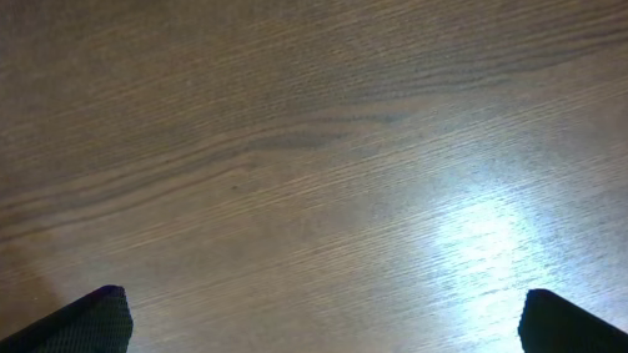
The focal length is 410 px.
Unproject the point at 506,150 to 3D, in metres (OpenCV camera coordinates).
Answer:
(0.131, -0.018, 0.271)

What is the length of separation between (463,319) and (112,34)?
31.3 cm

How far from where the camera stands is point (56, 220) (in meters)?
0.27

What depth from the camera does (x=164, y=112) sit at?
0.25 metres

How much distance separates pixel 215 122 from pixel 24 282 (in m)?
0.17

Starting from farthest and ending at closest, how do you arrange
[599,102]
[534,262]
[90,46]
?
[534,262] > [599,102] > [90,46]

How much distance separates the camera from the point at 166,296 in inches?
11.47

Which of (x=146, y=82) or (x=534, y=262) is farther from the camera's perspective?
(x=534, y=262)

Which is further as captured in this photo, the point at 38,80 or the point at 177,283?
the point at 177,283

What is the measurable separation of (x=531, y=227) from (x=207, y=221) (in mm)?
230

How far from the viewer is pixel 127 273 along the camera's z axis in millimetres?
284

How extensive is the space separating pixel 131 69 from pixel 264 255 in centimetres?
14.7

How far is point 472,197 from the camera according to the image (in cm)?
28.1

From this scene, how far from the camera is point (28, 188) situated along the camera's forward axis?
0.26 m

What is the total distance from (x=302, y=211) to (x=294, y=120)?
63 millimetres

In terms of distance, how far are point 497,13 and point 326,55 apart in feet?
0.36

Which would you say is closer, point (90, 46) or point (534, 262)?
point (90, 46)

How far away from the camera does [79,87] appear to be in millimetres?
244

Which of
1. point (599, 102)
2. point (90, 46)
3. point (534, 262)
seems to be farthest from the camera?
point (534, 262)

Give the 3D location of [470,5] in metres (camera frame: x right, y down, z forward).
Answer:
(0.095, -0.104, 0.240)

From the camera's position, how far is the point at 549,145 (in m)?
0.27

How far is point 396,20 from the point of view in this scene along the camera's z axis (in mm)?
241

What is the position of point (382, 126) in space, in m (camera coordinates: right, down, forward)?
(0.045, -0.032, 0.261)
